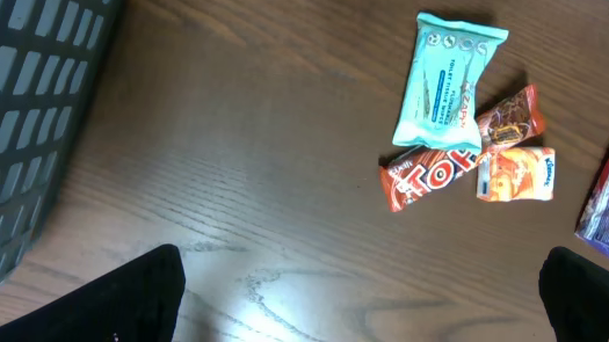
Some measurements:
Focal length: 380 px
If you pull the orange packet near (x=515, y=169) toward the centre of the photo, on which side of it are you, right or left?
left
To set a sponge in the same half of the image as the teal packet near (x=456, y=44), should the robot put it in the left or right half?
right
